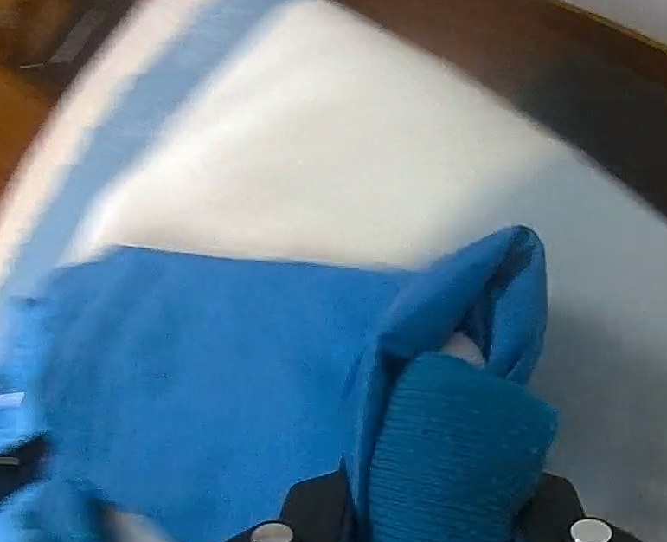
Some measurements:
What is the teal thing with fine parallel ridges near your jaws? It is a piece of ribbed knit fabric that looks like a cuff.
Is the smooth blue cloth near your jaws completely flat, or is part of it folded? Partly folded over
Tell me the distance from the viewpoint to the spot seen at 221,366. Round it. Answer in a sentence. From where the picture was taken, the spot seen at 221,366 is about 9 inches away.
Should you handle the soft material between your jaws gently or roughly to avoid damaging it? Gently
